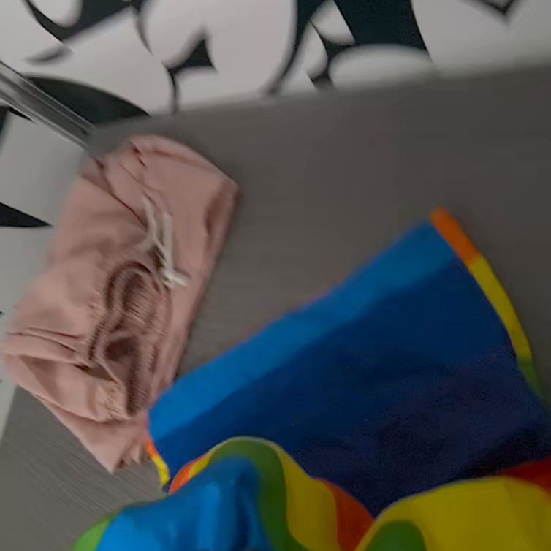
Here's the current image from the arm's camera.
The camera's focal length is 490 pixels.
At its longest, the pink cloth measures roughly 12.6 in.
The white drawstring at [157, 242] lies at a distance from the pink cloth at [99, 334] of about 4.3 in.
The camera sees the white drawstring at a depth of 20.7 in.
